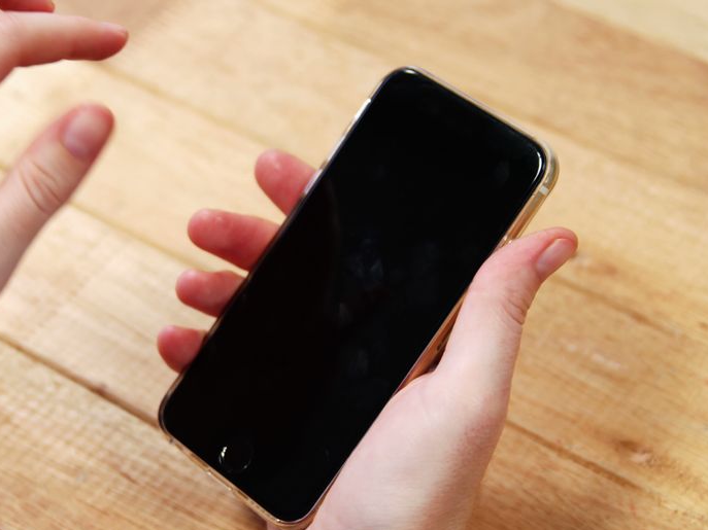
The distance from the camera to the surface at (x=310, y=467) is 431mm.
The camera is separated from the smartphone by 442mm.
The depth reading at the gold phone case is 428mm.
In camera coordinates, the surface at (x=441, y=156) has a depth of 439mm.
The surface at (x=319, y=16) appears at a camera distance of 542mm.
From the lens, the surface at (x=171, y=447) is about 461mm away.
